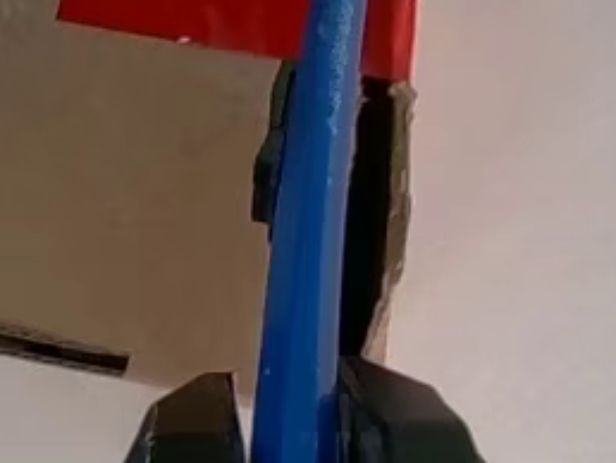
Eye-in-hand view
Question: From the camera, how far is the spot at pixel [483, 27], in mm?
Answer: 205

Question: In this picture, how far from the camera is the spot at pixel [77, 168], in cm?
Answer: 14.5

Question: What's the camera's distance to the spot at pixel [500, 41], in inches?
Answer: 8.1

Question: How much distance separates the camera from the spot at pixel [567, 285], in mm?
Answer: 200

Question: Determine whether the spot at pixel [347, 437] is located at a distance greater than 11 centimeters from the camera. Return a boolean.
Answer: False

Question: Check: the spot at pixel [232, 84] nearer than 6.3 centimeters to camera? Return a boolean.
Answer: False

